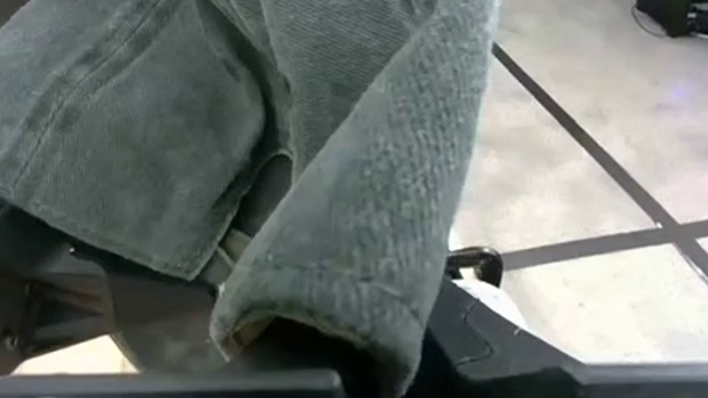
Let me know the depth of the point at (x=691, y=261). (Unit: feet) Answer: Roughly 5.7 ft.
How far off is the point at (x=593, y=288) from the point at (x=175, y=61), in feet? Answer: Roughly 5.7 ft.
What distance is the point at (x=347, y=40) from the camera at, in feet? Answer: Roughly 0.4 ft.
